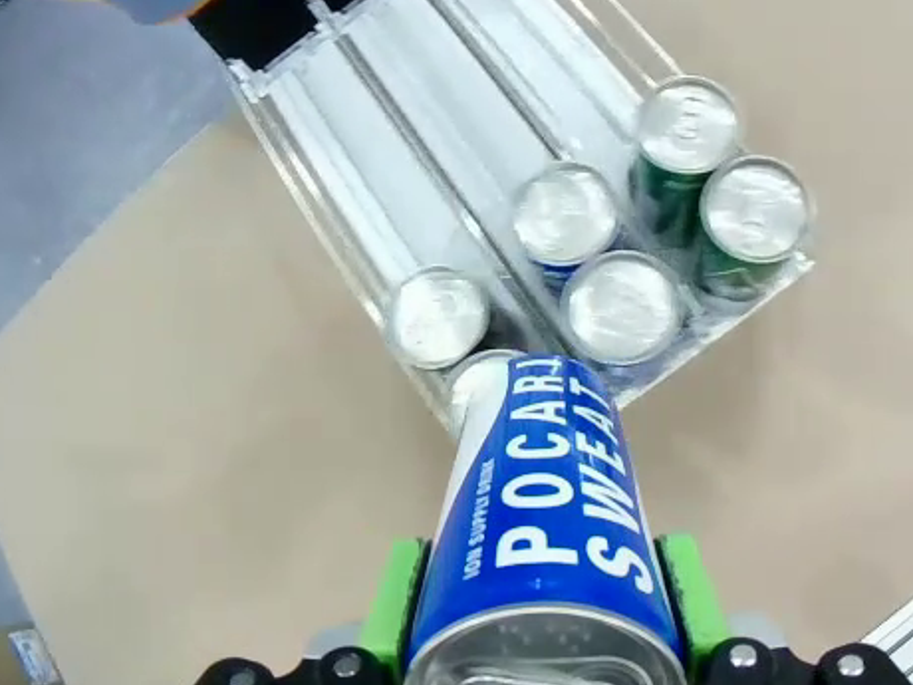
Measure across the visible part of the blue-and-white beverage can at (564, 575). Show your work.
Physical span ~ 4.2 cm
Edges: (425, 575), (661, 575)
Span in pixels = 661 - 425 = 236 px
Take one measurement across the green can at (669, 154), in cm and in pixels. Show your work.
Physical span ~ 3.8 cm
Edges: (637, 140), (711, 173)
Span in pixels = sqrt((711 - 637)**2 + (173 - 140)**2) = 81 px
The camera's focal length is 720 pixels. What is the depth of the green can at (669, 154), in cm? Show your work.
Distance from the camera = focal length * physical span / span in pixels = 720 * 3.8 / 81 = 33.8 cm
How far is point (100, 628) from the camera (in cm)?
48.5
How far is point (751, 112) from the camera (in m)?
0.46
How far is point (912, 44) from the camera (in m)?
0.45
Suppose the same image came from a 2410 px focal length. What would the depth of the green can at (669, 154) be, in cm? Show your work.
Distance from the camera = focal length * physical span / span in pixels = 2410 * 3.8 / 81 = 113.1 cm
